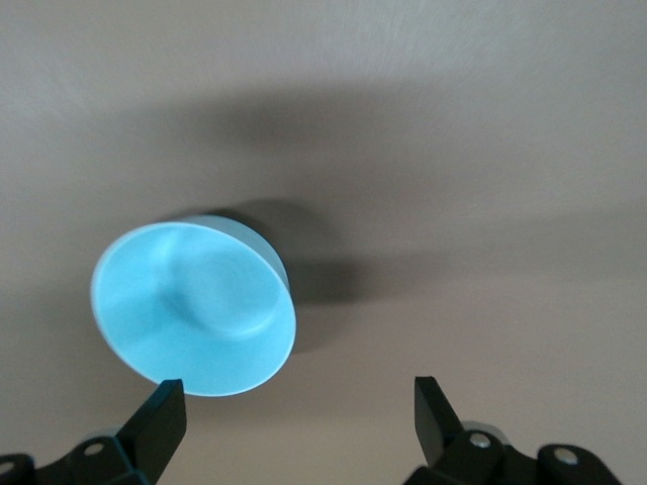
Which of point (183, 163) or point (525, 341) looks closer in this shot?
point (183, 163)

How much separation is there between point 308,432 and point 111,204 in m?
0.235

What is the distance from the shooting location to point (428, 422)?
128 mm

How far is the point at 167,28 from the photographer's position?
0.692 ft

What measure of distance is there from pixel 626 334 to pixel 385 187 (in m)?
0.197

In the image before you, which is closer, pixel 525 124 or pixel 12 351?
pixel 525 124

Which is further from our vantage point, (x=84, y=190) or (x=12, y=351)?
(x=12, y=351)

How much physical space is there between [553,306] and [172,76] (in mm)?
280

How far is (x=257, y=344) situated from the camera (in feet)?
0.894

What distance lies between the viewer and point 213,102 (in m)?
0.225

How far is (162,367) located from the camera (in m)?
0.258

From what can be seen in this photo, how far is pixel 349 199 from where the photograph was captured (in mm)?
242

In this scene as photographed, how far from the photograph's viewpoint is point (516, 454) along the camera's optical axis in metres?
0.106

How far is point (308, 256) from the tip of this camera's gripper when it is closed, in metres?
0.110

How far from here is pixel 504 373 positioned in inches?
11.28

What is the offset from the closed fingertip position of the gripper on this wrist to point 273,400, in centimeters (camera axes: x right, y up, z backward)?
(-3.2, -6.7, -15.2)

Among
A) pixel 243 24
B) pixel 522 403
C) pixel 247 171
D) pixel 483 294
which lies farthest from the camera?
pixel 522 403

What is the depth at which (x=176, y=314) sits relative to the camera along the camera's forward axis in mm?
279

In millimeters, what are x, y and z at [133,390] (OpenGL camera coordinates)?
(-160, -122, -323)

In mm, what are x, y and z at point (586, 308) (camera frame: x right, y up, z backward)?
(175, -43, -260)

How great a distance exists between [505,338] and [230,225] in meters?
0.204

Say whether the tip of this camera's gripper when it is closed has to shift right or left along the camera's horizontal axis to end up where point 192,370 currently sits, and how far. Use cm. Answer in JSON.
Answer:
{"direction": "left", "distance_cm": 8.0}

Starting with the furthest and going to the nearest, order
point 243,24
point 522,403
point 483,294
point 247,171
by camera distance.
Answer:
point 522,403, point 483,294, point 247,171, point 243,24

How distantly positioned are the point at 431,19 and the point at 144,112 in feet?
0.555

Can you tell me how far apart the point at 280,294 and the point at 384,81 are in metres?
0.150

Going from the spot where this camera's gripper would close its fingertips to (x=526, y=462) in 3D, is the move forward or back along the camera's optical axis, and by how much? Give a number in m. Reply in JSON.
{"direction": "back", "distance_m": 0.061}

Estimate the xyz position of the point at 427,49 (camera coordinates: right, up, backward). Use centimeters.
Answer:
(5.3, 10.3, -20.5)
